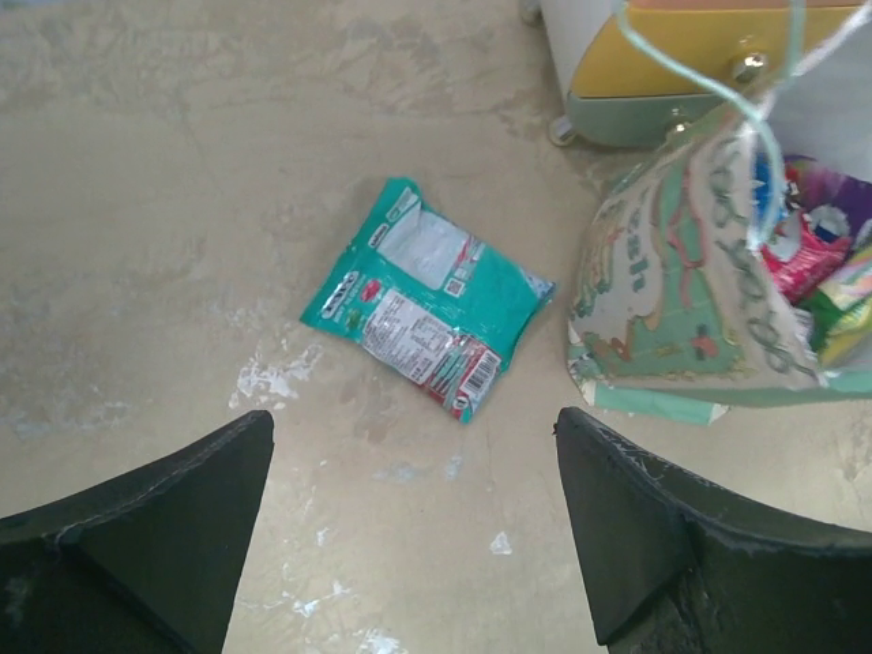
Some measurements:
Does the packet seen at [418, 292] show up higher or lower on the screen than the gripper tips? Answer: Higher.
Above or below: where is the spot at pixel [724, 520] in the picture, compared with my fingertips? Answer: Below.
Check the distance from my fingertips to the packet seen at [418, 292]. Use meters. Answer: 0.245 meters.
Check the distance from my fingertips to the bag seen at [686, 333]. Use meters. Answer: 0.176 meters.
